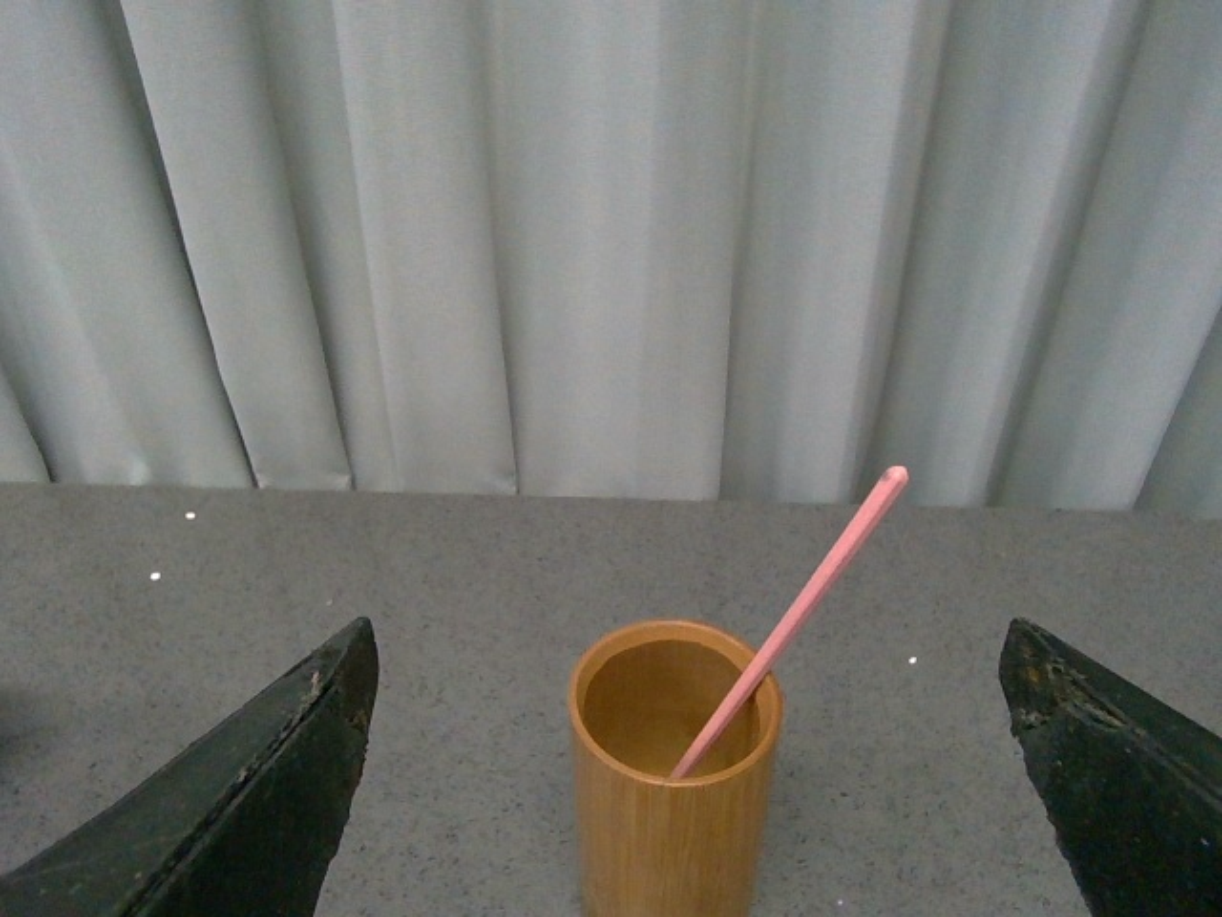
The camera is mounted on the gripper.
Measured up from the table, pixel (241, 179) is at 256 millimeters.
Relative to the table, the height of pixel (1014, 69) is 321 millimeters.
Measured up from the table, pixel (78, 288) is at 177 millimeters.
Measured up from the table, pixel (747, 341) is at 125 millimeters.
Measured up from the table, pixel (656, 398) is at 94 millimeters.
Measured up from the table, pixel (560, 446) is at 39 millimeters.
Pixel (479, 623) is 0 millimeters above the table.
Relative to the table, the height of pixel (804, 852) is 0 millimeters.
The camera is 354 millimeters above the table.
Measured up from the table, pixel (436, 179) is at 256 millimeters.
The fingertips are 283 millimeters off the table.
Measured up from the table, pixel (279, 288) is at 179 millimeters.
